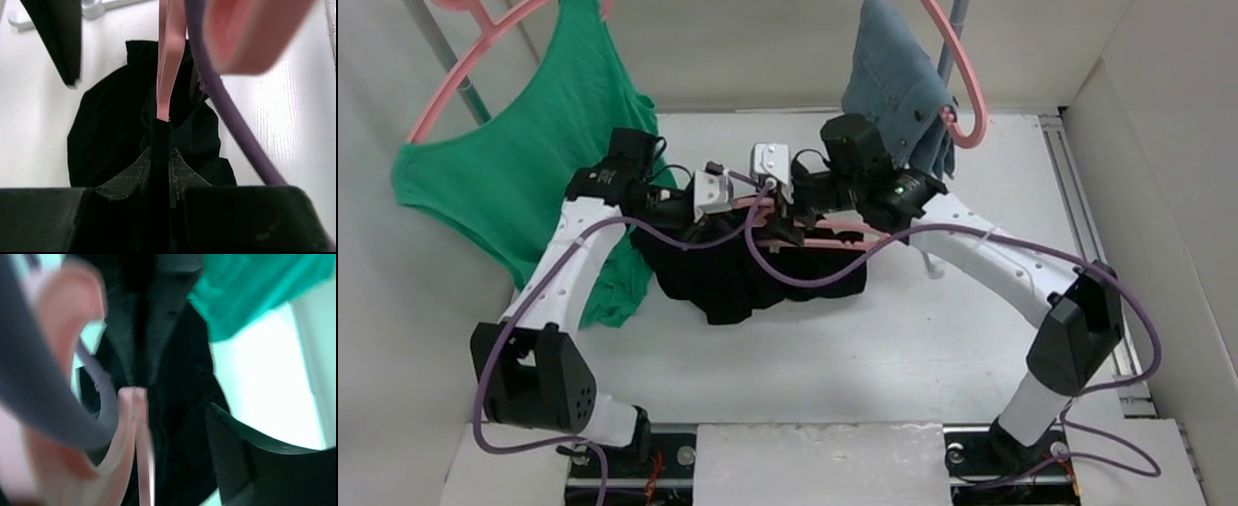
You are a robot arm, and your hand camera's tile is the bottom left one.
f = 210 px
Does the end effector have to travel left to line up with the t-shirt at pixel (178, 411)? Answer: No.
How far ahead of the fingertips is the t-shirt at pixel (178, 411), measured along the gripper's pointing direction? In cm, please. Answer: ~11.2cm.
